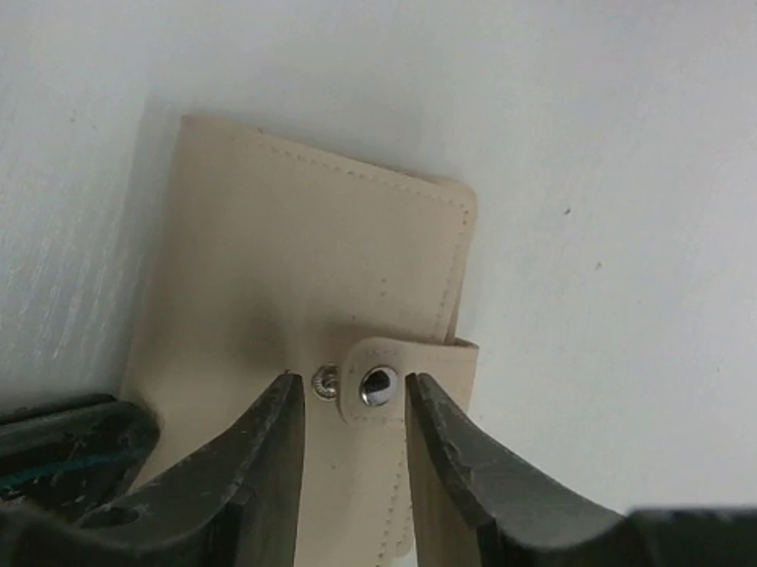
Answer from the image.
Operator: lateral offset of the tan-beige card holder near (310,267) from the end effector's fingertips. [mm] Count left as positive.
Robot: 10
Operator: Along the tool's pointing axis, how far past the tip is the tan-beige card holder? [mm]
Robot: 25
